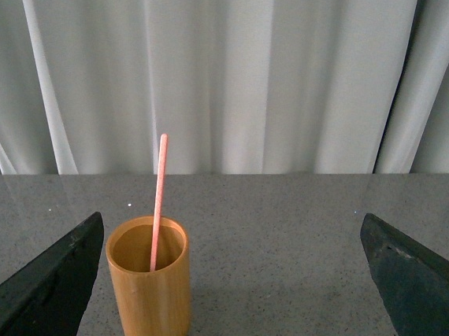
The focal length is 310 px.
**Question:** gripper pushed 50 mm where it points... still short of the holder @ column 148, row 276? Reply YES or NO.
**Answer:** YES

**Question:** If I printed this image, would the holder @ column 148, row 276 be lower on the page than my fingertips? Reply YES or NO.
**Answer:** YES

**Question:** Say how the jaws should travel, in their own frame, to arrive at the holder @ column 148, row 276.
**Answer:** 2.1 in left; 6.3 in down; 4.1 in forward

